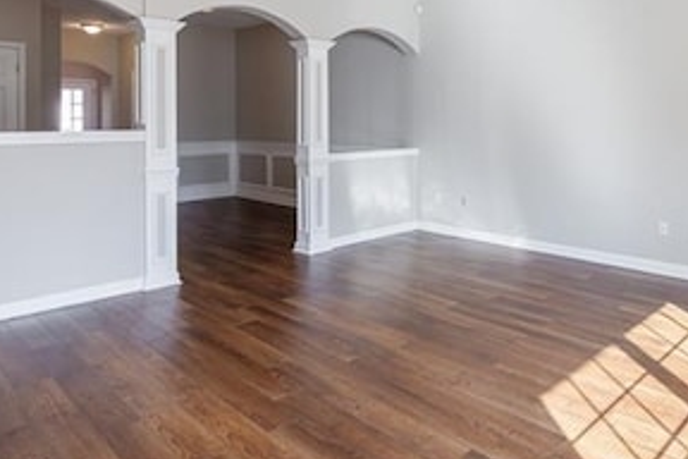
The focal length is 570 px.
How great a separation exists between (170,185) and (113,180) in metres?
0.38

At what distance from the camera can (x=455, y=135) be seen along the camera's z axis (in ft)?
19.5

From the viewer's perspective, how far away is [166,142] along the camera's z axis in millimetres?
4678

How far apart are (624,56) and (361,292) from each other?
2888 millimetres

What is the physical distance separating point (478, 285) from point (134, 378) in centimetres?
234

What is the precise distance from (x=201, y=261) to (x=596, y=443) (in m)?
4.04

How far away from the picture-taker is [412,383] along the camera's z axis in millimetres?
3006

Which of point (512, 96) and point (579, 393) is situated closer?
point (579, 393)

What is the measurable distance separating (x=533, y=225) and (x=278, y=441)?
3499 millimetres

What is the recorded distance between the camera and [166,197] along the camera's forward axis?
15.6 feet

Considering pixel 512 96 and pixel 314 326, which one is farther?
pixel 512 96

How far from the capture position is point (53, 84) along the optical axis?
23.3 feet

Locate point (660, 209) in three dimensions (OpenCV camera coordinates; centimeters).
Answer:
(260, -15, 425)

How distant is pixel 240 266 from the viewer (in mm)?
5420

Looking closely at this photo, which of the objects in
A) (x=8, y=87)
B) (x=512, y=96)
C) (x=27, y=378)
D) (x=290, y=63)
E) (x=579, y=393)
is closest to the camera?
(x=579, y=393)

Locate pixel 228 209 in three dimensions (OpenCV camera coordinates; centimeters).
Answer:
(-146, -39, 849)

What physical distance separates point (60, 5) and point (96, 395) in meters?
5.55

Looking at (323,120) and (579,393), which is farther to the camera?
(323,120)

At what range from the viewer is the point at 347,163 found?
19.4 feet

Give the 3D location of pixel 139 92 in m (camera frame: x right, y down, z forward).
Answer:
(-1.46, -1.10, 4.61)

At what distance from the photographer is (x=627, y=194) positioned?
446cm

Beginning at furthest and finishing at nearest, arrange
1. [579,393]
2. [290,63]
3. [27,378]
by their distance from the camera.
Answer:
[290,63] → [27,378] → [579,393]

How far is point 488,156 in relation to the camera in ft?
18.4
